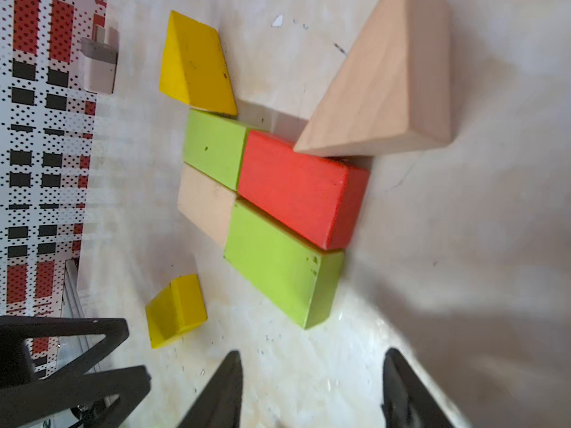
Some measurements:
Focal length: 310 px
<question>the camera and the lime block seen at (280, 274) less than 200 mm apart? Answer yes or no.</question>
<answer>Yes.</answer>
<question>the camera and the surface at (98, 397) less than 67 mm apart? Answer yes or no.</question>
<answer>No.</answer>
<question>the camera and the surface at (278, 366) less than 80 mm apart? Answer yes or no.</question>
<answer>No.</answer>
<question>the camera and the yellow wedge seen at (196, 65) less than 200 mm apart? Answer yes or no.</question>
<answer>Yes.</answer>
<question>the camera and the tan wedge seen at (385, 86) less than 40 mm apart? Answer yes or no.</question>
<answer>No.</answer>
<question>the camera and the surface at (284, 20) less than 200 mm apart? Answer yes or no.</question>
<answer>Yes.</answer>
